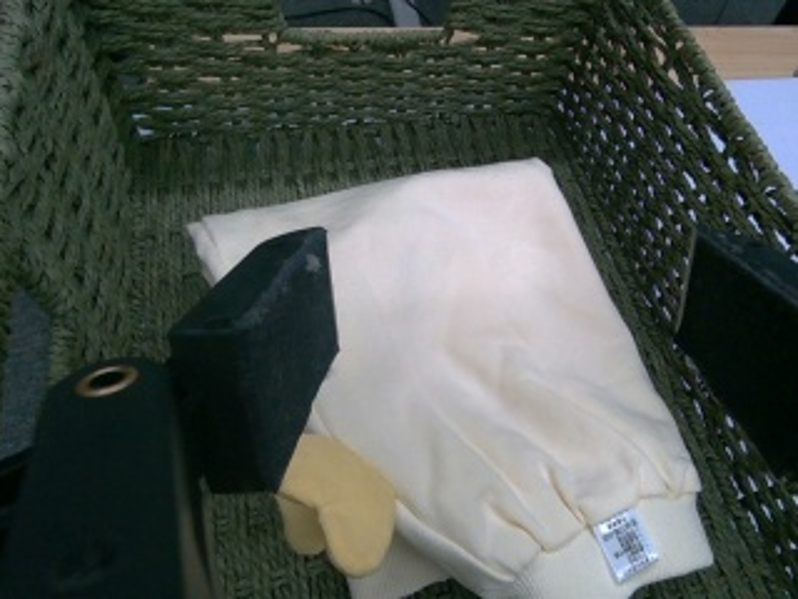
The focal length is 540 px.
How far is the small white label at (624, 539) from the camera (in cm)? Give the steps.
True size ~ 2.0 cm
Edge pixels: (614, 517), (638, 569)
Size in the image = sqrt((638 - 614)**2 + (569 - 517)**2) = 57 px
Distance = focal length * true size / size in the image = 540 * 2.0 / 57 = 18.9 cm
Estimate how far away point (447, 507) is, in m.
0.179
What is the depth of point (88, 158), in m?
0.215
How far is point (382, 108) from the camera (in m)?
0.319
